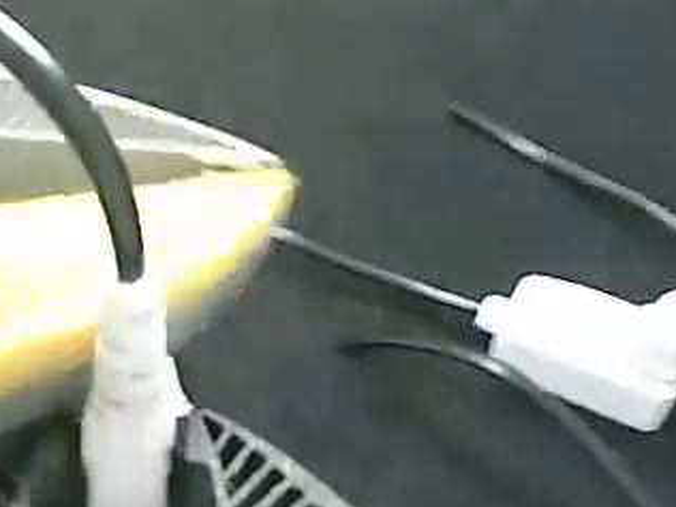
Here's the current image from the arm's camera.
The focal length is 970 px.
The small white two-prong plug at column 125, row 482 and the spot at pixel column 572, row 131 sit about 28 cm from each other.
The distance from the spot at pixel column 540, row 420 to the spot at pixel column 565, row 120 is 13 cm.
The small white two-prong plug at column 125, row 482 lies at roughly 12 cm from the camera.
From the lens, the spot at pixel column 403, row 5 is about 41 cm away.
